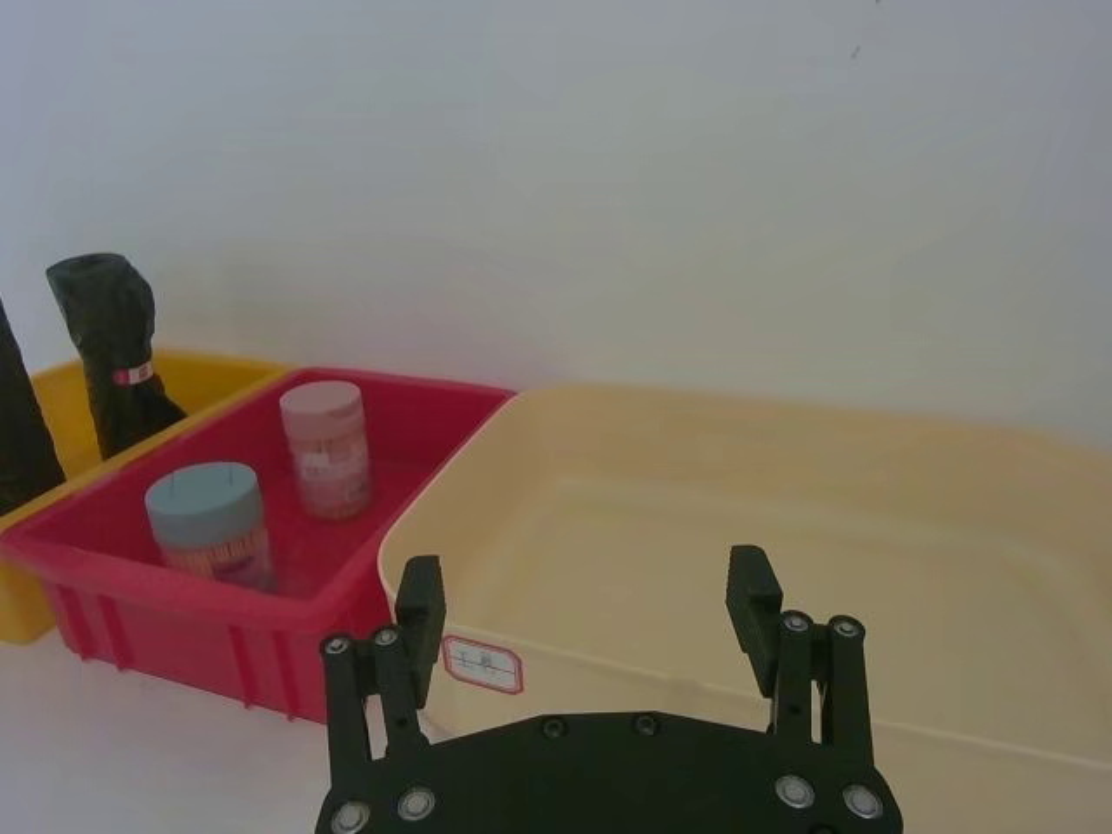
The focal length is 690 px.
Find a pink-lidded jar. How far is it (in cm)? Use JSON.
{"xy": [322, 412], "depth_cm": 41.3}
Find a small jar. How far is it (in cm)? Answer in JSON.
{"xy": [205, 504], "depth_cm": 31.3}
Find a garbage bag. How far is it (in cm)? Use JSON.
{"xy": [106, 299], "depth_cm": 41.6}
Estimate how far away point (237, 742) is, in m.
0.294
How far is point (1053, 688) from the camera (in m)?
0.317
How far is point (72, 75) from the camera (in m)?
0.484
